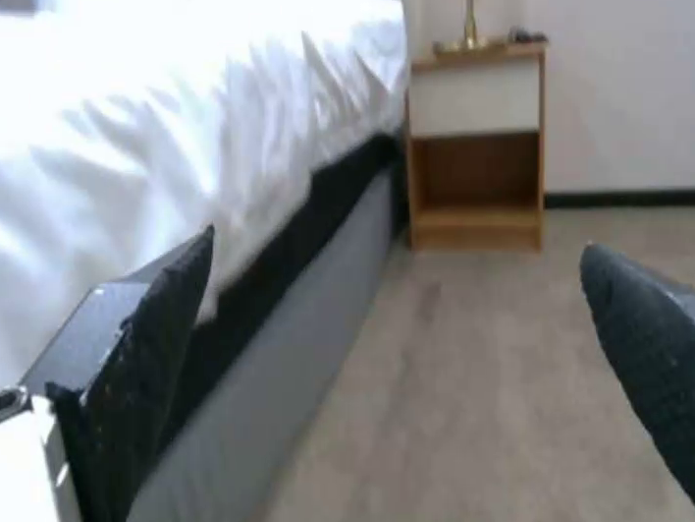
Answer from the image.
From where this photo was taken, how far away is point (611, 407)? ~852 millimetres
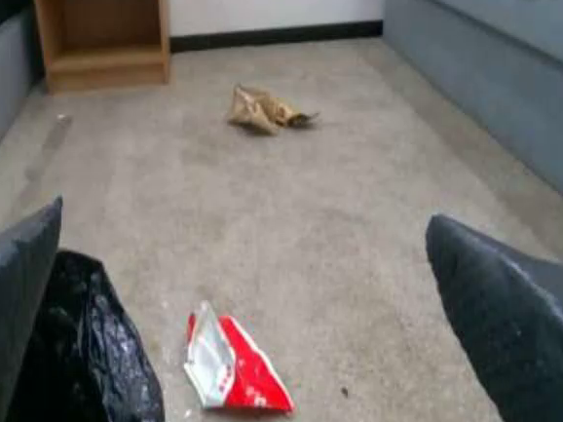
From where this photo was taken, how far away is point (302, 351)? ~674 millimetres
